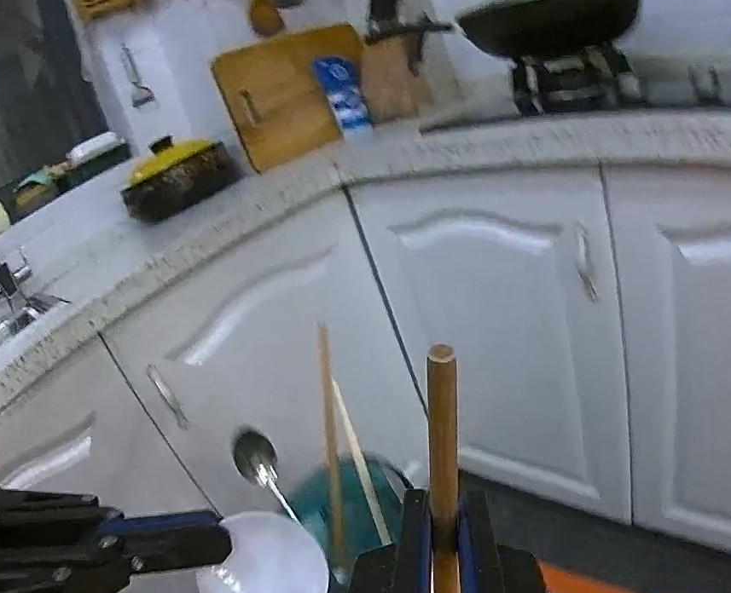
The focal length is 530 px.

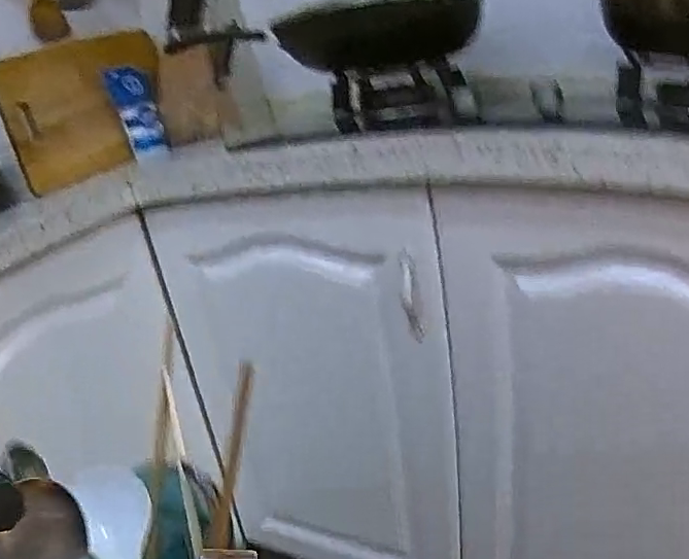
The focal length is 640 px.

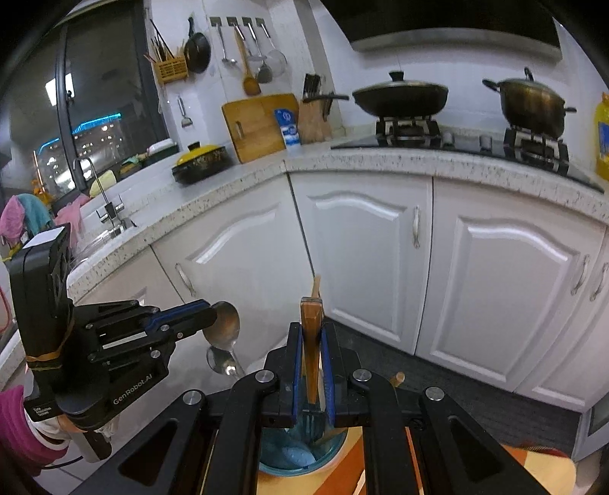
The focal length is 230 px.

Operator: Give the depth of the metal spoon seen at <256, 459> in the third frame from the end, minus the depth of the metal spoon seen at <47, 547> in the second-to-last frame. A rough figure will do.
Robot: 12 cm
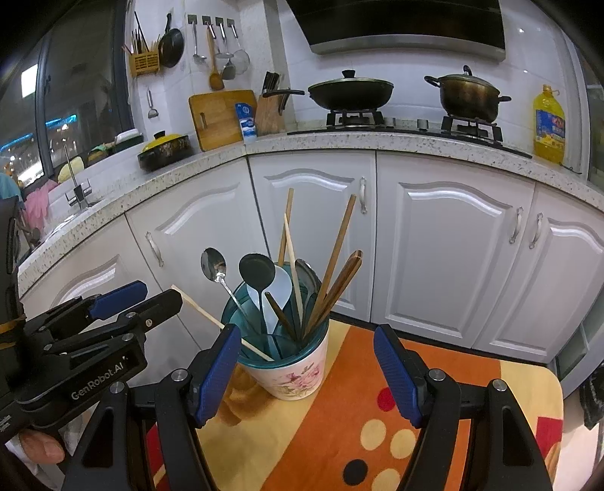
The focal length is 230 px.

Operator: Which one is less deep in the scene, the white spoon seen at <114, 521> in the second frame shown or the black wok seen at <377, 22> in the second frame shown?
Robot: the white spoon
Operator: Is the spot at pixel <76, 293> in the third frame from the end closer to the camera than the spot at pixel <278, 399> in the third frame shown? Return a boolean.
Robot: false
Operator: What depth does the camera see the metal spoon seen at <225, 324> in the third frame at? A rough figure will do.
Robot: about 20 cm
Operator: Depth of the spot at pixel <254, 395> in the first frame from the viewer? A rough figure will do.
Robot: about 80 cm
